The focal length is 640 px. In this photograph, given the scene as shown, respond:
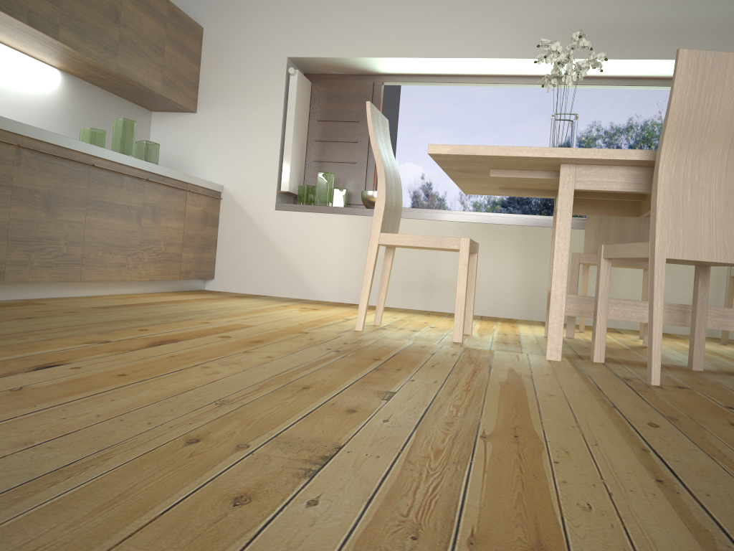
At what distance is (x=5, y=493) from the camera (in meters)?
0.74

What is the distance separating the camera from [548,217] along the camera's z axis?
15.4 feet

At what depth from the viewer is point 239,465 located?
0.90 m

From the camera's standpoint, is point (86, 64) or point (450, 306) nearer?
point (86, 64)

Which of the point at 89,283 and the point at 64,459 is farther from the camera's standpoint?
the point at 89,283

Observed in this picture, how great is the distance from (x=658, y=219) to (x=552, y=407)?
82 cm

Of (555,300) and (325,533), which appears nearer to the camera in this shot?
(325,533)

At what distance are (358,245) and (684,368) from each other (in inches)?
102

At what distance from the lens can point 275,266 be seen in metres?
4.72

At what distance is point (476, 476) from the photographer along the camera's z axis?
3.08ft

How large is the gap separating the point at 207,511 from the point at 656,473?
2.34 feet

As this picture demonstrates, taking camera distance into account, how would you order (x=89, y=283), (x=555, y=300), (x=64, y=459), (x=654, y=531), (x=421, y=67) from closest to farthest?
1. (x=654, y=531)
2. (x=64, y=459)
3. (x=555, y=300)
4. (x=89, y=283)
5. (x=421, y=67)

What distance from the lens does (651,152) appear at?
2140 millimetres

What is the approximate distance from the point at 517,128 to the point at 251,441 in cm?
418

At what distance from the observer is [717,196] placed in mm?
1975

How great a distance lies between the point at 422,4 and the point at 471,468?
13.6ft

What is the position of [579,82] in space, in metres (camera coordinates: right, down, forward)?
(1.56, -1.27, 4.67)

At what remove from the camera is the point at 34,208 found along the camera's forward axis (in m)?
2.95

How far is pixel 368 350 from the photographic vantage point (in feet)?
7.20

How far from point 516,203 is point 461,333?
235 centimetres

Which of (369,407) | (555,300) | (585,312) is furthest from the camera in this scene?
(585,312)

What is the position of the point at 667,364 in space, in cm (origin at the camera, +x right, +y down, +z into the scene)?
(117, 42, 248)

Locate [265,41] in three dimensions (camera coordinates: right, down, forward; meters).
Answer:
(-0.76, -1.62, 4.78)
